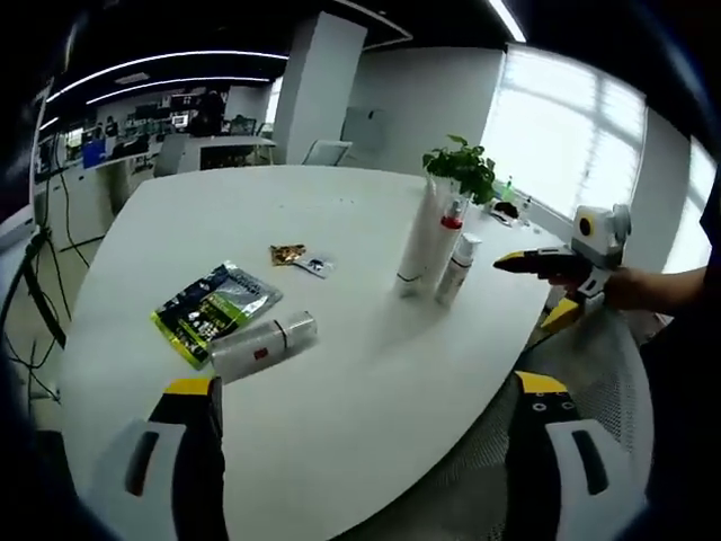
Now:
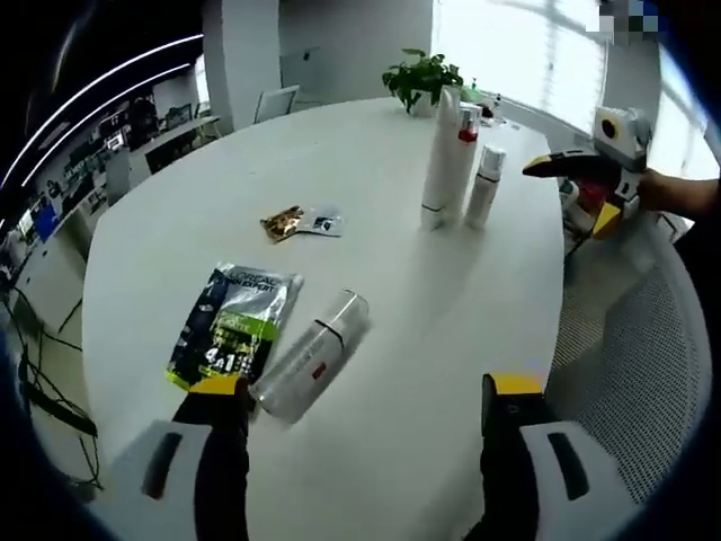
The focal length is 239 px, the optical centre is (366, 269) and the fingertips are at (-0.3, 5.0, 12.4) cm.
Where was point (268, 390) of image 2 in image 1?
[221, 351]
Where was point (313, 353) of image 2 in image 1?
[262, 338]
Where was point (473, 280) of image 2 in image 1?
[418, 342]
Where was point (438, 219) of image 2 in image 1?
[409, 288]
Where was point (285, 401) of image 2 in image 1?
[227, 362]
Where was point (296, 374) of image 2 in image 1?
[243, 347]
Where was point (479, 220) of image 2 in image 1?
[446, 298]
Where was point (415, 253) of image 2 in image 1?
[380, 308]
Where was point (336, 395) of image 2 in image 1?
[266, 377]
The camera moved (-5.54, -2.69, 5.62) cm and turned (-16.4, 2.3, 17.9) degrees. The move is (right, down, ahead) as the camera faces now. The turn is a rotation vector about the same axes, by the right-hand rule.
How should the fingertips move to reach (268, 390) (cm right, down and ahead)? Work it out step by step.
In image 1: (221, 351)
Lens distortion: too large to triangulate
Estimated depth ~ 14.7 cm
Right of the camera ~ -7.1 cm
Down from the camera ~ 8.8 cm
Offset = (right, down, depth) - fingertips = (-7.1, 8.8, 14.7) - (-0.3, 5.0, 12.4) = (-6.8, 3.8, 2.3) cm
Between the fingers? no
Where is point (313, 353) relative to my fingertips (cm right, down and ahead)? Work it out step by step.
In image 1: (262, 338)
Lens distortion: too large to triangulate
Estimated depth ~ 17.0 cm
Right of the camera ~ -4.0 cm
Down from the camera ~ 6.3 cm
Offset = (right, down, depth) - fingertips = (-4.0, 6.3, 17.0) - (-0.3, 5.0, 12.4) = (-3.7, 1.3, 4.6) cm
Between the fingers? no
